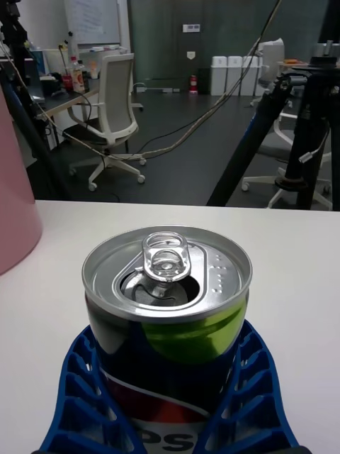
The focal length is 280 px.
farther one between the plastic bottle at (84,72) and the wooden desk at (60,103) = plastic bottle
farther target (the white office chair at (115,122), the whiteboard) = whiteboard
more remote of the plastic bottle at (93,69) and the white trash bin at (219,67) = white trash bin
